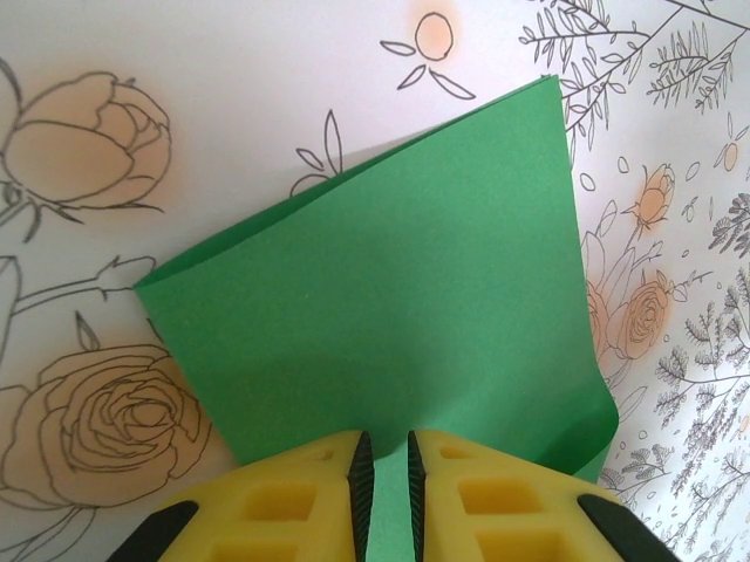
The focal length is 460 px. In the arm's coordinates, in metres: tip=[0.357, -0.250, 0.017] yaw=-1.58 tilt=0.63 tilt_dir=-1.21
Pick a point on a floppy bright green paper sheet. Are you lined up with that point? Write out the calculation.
Floppy bright green paper sheet: pixel (407, 295)
Spot straight below the gripper: (381, 443)
Error right in the image ≈ 0.006 m
Error up in the image ≈ 0.032 m
Image right, in the arm's axes = (cos(yaw), sin(yaw)) = (cos(-1.58), sin(-1.58)) = (-0.009, -1.000)
Image up, in the arm's axes = (-sin(yaw), cos(yaw)) = (1.000, -0.009)
Move = error right × image right + error up × image up = 0.006 × (-0.009, -1.000) + 0.032 × (1.000, -0.009) = (0.032, -0.006) m
New position = tip + move = (0.357, -0.250) + (0.032, -0.006) = (0.389, -0.256) m
Distance to move = √(0.032² + (-0.006)²) = 0.033 m
Lined up (within 0.02 m)? 0.033 ≥ 0.02, so no
